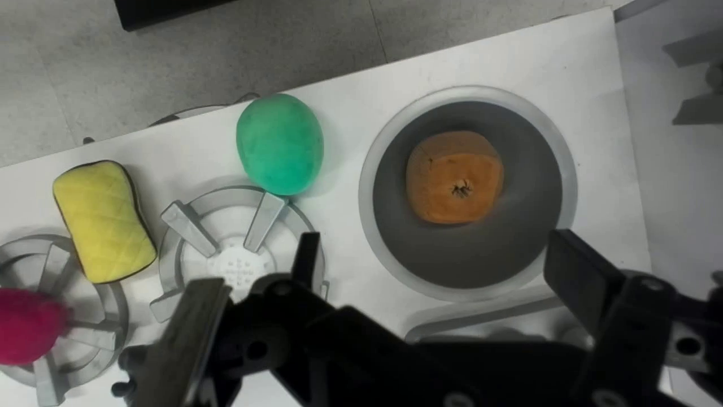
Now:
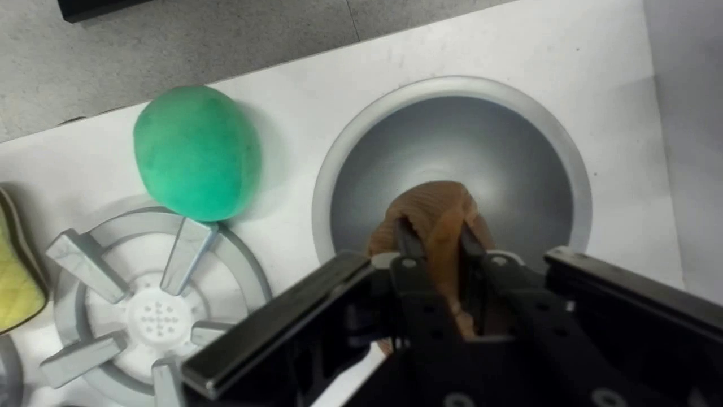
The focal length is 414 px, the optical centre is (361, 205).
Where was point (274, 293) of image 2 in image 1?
[327, 256]
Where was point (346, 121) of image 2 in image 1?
[386, 120]
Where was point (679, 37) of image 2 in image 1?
[641, 59]
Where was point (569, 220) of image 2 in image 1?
[558, 199]
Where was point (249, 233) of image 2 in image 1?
[309, 207]
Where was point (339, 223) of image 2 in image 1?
[379, 199]
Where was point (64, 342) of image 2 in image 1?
[165, 289]
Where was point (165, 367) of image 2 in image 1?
hidden
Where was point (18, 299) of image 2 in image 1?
[141, 251]
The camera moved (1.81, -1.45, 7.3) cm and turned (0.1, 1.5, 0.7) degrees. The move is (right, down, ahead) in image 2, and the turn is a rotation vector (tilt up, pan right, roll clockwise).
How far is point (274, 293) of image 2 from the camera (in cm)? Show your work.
Same point in image 1: (327, 256)
Lens distortion: small
Without the rotation = (327, 256) rotated by (-0.1, -1.5, -0.7) degrees = (317, 257)
Parallax in x = 317 - 274 = 43 px
Pixels from centre = 317 - 361 = -44 px
Depth = (focal length * move right - pixels from centre * move ahead) / parallax = (414 * 1.81 - (-44) * 7.3) / 43 = (749.34 - (-321.2)) / 43 = 1070.54 / 43 = 24.9 cm
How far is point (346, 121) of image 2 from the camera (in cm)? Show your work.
Same point in image 1: (386, 120)
Lens distortion: small
Without the rotation = (386, 120) rotated by (-0.1, -1.5, -0.7) degrees = (374, 121)
Parallax in x = 374 - 346 = 28 px
Pixels from centre = 374 - 361 = 13 px
Depth = (focal length * move right - pixels from centre * move ahead) / parallax = (414 * 1.81 - 13 * 7.3) / 28 = (749.34 - 94.9) / 28 = 654.44 / 28 = 23.4 cm
